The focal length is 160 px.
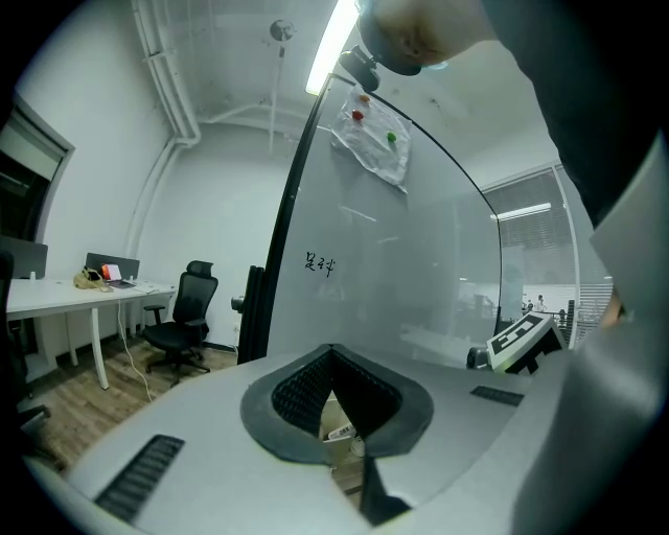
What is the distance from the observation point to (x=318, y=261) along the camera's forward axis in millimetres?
242

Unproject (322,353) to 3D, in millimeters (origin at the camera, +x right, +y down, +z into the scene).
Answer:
(-7, 56, 95)

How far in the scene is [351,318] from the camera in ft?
0.863

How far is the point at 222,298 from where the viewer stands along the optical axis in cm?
176.6

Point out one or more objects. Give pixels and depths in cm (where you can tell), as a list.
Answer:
- office chair [183,320]
- small writing [319,265]: 24.3 cm

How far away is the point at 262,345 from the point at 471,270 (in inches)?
27.14

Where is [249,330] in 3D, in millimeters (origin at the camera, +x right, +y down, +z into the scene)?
(-113, 85, 189)

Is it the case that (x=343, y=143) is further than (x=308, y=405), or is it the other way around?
(x=343, y=143)

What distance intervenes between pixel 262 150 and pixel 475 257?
9.198 feet

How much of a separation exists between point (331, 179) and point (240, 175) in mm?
2364

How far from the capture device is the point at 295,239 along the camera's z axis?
229 millimetres

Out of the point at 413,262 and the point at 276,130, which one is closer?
the point at 413,262

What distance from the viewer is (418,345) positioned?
1.111 ft

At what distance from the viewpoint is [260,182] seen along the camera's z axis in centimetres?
197.4

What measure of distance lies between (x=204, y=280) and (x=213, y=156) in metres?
1.817

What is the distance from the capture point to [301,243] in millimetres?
233

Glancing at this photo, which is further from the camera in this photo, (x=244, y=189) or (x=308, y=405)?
(x=244, y=189)

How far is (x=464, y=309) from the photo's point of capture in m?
0.450
